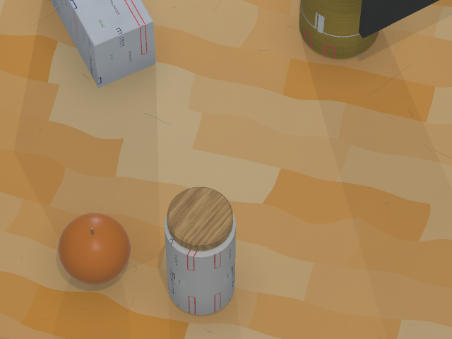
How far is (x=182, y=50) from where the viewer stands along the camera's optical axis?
194.6cm

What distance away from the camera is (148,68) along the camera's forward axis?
1.936m

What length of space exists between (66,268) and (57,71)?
0.235 m

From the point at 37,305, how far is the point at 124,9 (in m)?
0.296

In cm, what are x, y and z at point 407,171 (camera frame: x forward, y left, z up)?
(188.1, -17.4, -0.2)

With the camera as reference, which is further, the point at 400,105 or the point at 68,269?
the point at 400,105

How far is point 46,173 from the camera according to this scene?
187.9 cm

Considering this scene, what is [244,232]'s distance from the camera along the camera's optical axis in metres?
1.849

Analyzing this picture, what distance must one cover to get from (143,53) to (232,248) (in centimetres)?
27.5

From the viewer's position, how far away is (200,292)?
1.759 meters

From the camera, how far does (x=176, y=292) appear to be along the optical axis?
1781 millimetres

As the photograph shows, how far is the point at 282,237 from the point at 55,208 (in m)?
0.217

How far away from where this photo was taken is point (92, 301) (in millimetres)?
1814

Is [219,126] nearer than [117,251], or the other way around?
[117,251]

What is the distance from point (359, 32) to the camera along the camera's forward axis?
6.076 ft

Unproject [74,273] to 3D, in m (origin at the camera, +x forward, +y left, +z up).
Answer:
(1.788, 0.138, -0.095)

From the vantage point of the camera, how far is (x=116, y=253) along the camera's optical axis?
1781 mm

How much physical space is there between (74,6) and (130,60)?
0.078 m

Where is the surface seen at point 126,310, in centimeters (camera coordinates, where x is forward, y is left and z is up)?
(180.9, 9.2, -13.0)

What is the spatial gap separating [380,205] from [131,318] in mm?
262
